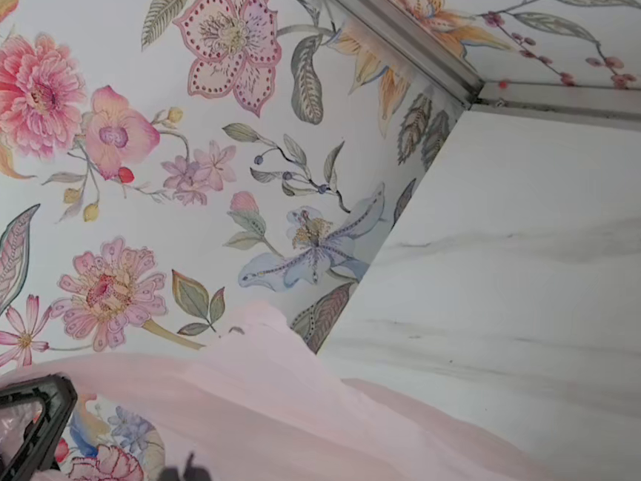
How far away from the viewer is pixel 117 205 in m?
0.588

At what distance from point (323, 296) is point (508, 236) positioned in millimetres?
272

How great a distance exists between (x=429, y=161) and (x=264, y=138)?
9.83 inches

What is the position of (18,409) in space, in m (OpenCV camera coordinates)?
(-0.160, 0.085, 0.237)

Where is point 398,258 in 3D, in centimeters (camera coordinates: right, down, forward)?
(8.7, 1.9, 67.7)

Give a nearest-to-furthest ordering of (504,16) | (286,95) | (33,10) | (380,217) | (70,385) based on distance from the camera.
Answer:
(70,385) < (33,10) < (504,16) < (286,95) < (380,217)

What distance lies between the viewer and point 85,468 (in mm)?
678

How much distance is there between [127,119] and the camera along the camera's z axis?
56.4 centimetres

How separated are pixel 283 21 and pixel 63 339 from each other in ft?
1.570

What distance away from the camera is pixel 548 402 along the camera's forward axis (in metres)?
0.490

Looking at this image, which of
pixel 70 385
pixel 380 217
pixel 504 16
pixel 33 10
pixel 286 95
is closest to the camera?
pixel 70 385

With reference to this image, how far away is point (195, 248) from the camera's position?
0.654 metres

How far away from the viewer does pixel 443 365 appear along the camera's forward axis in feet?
1.883

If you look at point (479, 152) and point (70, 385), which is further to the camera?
point (479, 152)

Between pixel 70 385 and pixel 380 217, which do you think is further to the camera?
pixel 380 217

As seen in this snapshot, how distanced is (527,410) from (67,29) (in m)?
0.577

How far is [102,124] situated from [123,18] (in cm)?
11.8

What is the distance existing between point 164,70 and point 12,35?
0.177 meters

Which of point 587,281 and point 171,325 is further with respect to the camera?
point 171,325

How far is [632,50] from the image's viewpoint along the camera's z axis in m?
0.525

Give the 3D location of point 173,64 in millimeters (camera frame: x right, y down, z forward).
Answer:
(-178, -199, 570)

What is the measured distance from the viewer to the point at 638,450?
437 mm

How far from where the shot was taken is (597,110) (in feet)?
1.949
